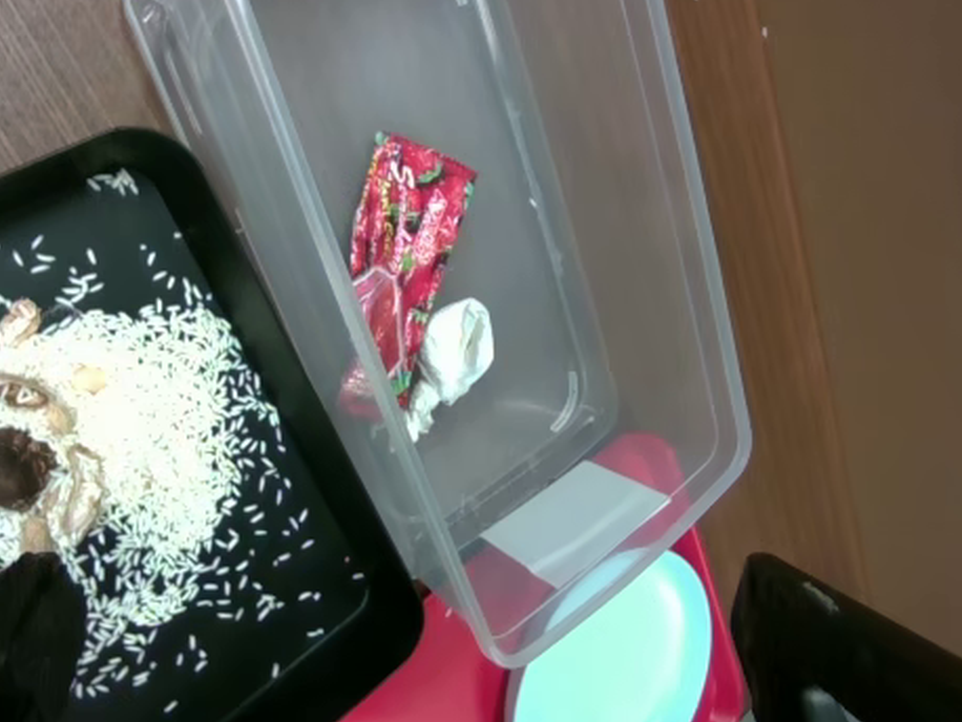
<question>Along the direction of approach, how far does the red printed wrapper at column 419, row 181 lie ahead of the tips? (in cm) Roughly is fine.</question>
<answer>approximately 26 centimetres</answer>
